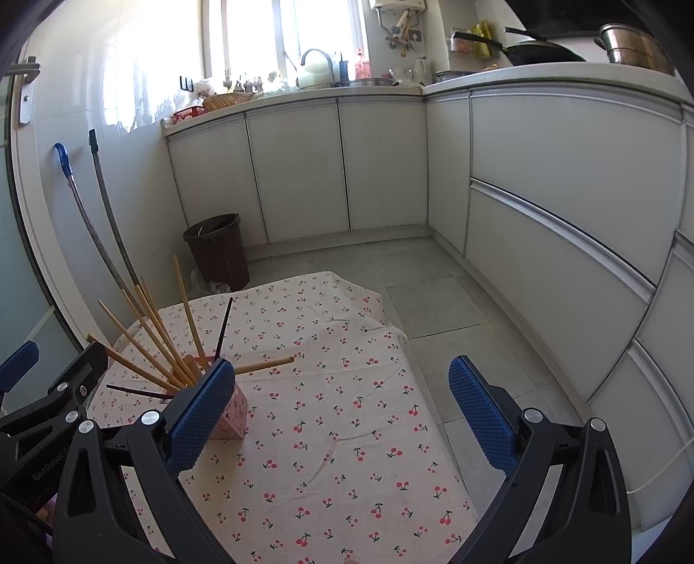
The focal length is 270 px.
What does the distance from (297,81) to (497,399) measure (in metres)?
1.757

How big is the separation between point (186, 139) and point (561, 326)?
152.6 cm

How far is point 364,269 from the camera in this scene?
1150mm

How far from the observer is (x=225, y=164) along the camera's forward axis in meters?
1.023

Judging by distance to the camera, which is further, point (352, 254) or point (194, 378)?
point (352, 254)

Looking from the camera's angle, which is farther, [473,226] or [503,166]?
[473,226]

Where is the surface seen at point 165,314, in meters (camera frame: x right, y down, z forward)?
(-0.434, 0.068, 0.549)

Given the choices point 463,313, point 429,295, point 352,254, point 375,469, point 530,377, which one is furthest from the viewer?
point 352,254

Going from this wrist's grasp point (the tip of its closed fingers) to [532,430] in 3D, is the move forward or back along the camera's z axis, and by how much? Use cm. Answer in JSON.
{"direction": "back", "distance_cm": 7.5}

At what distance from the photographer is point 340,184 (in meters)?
1.149

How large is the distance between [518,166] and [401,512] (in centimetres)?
77.4

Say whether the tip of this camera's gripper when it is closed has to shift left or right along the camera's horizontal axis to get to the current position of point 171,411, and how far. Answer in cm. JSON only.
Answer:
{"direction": "left", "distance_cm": 5.7}

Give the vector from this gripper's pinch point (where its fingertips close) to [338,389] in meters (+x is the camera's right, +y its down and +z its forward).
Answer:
(-0.006, 0.108, 0.229)

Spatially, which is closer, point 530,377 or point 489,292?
point 530,377

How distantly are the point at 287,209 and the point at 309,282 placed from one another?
2.330 ft

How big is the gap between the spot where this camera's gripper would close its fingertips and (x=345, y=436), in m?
0.222

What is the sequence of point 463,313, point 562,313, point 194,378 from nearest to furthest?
point 194,378
point 562,313
point 463,313

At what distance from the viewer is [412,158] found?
1.108 m

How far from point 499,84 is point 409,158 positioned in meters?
0.635

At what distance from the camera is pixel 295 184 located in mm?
1121

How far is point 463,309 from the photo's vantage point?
2.811 feet

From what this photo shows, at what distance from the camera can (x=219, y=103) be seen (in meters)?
0.936

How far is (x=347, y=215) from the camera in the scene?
4.060 feet

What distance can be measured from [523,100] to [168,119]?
4.545 feet

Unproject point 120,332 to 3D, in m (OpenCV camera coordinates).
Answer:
(-0.677, 0.138, 0.600)

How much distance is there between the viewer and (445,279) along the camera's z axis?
3.363ft

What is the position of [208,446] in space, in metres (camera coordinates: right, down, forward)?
(-0.181, 0.216, 0.282)
